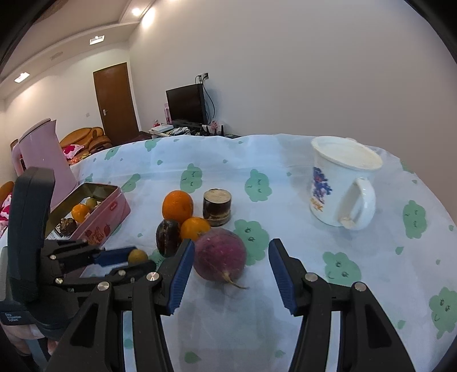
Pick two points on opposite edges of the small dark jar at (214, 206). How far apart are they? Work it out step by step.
Actual span ≈ 3.4 cm
Endpoints: (202, 206), (230, 208)
Span in pixels = sqrt((230 - 202)^2 + (208 - 206)^2) = 28 px
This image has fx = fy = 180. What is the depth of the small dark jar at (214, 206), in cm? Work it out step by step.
Distance = focal length * actual span / span in pixels = 180 * 3.4 / 28 = 21.9 cm
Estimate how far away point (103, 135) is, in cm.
283.9
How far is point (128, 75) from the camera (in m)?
2.905
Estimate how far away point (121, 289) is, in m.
0.067
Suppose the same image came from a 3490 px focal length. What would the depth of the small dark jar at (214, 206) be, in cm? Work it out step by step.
Distance = focal length * actual span / span in pixels = 3490 * 3.4 / 28 = 423.8 cm
